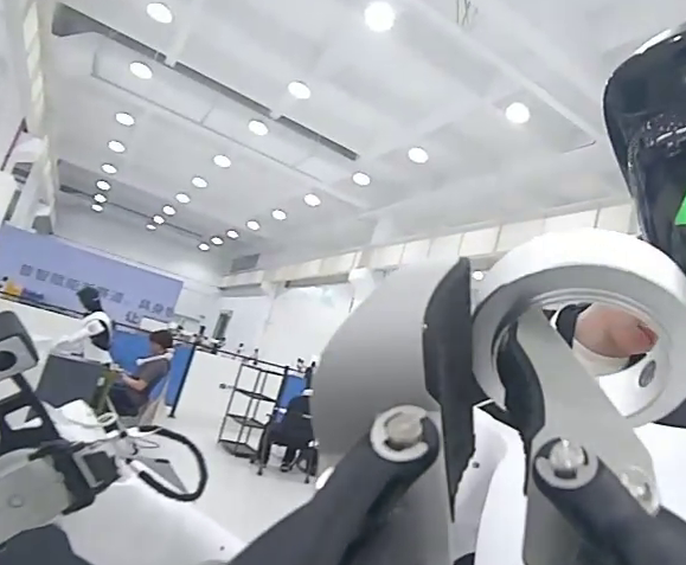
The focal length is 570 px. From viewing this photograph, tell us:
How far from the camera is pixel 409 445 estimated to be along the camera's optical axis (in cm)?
7.8

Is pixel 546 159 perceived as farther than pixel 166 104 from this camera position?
No

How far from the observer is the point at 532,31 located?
4.91 m

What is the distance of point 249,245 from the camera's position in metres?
8.47

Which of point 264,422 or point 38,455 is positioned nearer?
point 38,455

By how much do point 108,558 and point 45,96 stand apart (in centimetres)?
847.2

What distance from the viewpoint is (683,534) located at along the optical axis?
0.07 metres

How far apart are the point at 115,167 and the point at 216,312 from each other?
95.88 inches

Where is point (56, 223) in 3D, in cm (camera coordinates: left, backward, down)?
(368.0, -838.9, -75.8)

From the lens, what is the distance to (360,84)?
642.0cm

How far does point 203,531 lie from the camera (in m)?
0.59

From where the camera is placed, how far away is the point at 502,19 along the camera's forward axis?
488.3 cm

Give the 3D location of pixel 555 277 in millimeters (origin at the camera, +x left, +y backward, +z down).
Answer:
(-43, -112, -1)

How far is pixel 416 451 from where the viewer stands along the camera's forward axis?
77 millimetres

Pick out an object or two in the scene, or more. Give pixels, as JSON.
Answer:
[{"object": "ring", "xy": [626, 270]}]

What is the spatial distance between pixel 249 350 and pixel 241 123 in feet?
9.45

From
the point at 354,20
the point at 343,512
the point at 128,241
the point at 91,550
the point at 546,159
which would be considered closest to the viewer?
the point at 343,512

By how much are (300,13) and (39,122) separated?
384.7 centimetres
